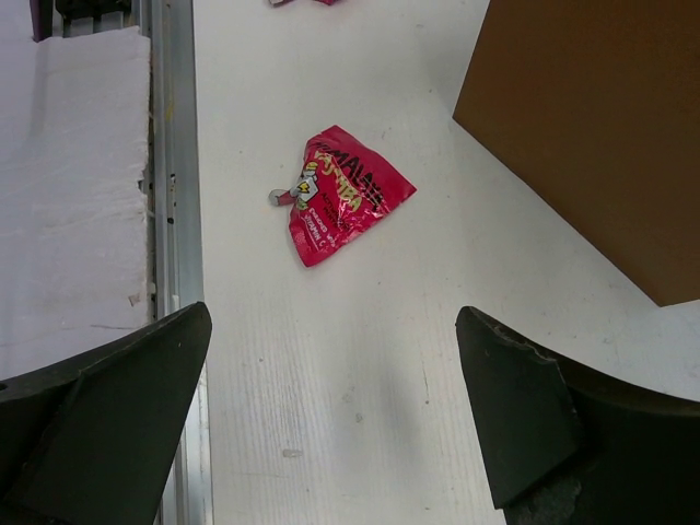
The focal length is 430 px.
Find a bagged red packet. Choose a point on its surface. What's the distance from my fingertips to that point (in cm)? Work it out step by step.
Where the fingertips would meet: pixel (332, 316), depth ≈ 14.9 cm
Bagged red packet: pixel (348, 188), depth ≈ 32.3 cm
Ahead = object depth - fingertip depth = 32.3 - 14.9 = 17.4 cm
Right of the fingertips ≈ 0.5 cm
Down from the fingertips ≈ -7.7 cm
Straight-line distance = √(ahead² + right² + down²) = √(17.4² + 0.5² + (-7.7)²) = 19.0 cm
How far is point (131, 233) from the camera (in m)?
0.341
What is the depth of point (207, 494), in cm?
29.0
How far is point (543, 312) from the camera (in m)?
0.303
